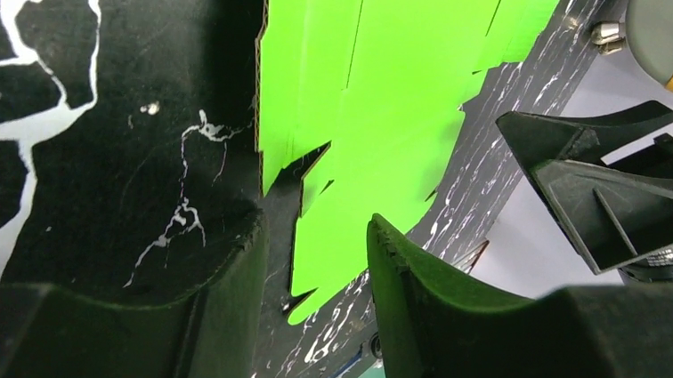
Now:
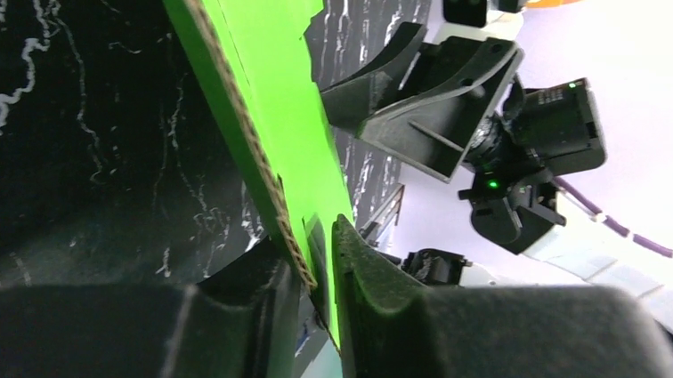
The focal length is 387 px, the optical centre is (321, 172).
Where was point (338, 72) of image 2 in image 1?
[490, 121]
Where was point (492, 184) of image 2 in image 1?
hidden
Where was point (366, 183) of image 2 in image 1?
[462, 230]
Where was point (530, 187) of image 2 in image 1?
hidden
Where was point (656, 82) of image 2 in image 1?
out of view
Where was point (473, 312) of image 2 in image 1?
on the gripper
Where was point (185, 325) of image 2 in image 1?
on the gripper
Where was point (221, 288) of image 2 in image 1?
on the gripper
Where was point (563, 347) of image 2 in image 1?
on the gripper
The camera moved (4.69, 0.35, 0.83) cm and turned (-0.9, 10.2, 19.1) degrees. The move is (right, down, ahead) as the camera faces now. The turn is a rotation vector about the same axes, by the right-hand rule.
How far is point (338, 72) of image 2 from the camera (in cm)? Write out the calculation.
Same point in image 1: (490, 121)
Lens distortion: small
With the camera's turn undone = (490, 121) rotated by (0.9, -10.2, -19.1) degrees = (390, 79)
Shift in x = 390 - 338 = 52 px
Pixels from centre = 390 - 321 = 69 px
Depth = (focal length · move right - pixels from centre · move ahead) / shift = (387 · 4.69 - 69 · 0.83) / 52 = (1815.03 - 57.27) / 52 = 1757.76 / 52 = 33.8 cm
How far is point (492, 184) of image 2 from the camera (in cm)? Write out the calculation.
Same point in image 1: hidden, so can't triangulate
Estimated depth ≈ 35.0 cm
